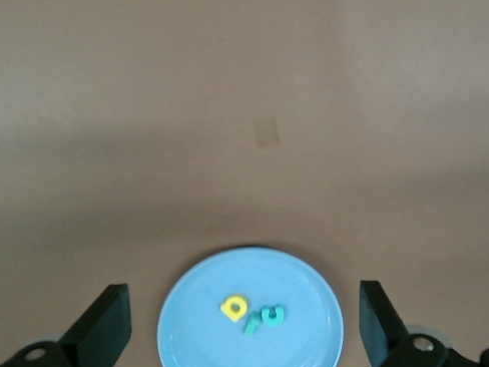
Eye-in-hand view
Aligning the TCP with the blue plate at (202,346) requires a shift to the left.
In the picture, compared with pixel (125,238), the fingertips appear lower.
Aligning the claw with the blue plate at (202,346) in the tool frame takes 6.6 cm left and 18.3 cm down.
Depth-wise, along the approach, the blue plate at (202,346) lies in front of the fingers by 24.8 cm.
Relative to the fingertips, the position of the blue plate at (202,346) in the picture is lower.
